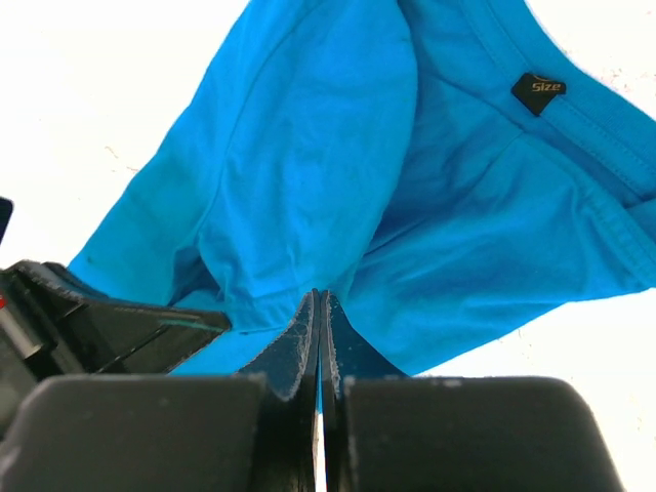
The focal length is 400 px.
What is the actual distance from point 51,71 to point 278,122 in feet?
0.918

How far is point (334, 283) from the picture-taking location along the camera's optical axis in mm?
226

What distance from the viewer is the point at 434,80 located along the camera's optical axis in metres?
0.195

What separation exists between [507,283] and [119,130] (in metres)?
0.321

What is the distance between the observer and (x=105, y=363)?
23.2 cm

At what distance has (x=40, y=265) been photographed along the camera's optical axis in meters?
0.231

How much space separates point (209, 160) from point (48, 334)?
0.144 m

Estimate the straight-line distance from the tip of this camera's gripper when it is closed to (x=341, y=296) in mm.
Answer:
83

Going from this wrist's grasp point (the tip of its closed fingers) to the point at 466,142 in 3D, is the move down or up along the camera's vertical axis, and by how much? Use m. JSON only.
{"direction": "up", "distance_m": 0.071}

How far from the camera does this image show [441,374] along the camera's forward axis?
8.86 inches

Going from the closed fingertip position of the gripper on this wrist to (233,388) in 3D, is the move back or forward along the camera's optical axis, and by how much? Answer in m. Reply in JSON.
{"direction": "back", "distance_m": 0.116}

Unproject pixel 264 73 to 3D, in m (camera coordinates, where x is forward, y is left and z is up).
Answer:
(0.224, 0.034, 0.097)

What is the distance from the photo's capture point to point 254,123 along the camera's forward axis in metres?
0.241

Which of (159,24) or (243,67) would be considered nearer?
(243,67)

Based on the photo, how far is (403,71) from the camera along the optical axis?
19.8 centimetres

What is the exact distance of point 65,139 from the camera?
1.250 feet

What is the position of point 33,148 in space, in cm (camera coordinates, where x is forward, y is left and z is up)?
(41.4, 30.6, 10.3)

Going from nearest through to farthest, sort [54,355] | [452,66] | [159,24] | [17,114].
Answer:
[452,66] < [54,355] < [159,24] < [17,114]

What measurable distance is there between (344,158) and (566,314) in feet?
0.443

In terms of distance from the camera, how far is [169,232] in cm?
31.9

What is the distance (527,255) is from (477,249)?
24 mm

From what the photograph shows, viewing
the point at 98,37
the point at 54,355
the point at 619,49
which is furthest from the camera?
the point at 98,37

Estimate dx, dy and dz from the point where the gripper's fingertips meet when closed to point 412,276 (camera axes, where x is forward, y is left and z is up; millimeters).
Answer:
(68, -49, 5)

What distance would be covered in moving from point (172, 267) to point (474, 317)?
0.751 feet

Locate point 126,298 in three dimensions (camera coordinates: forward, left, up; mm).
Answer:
(364, 182, -47)

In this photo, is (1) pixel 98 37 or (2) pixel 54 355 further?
(1) pixel 98 37

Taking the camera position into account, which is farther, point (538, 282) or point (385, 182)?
point (385, 182)
